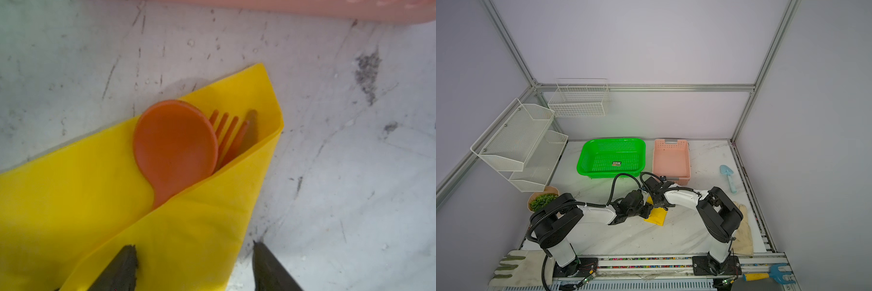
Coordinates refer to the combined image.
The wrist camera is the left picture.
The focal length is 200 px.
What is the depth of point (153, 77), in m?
0.102
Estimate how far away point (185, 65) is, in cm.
10.3
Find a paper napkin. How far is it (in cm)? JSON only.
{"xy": [49, 214], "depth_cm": 10.1}
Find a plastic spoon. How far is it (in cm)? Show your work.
Position in the image: (173, 144)
Edges: (136, 163), (213, 133)
Span in pixels = sqrt((213 - 136)^2 + (163 - 133)^2) = 83 px
Actual span: about 3.9 cm
Distance = focal length * actual span / span in pixels = 200 * 3.9 / 83 = 9.4 cm
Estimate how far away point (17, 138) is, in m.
0.099
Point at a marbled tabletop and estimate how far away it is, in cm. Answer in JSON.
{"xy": [34, 60], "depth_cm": 9.7}
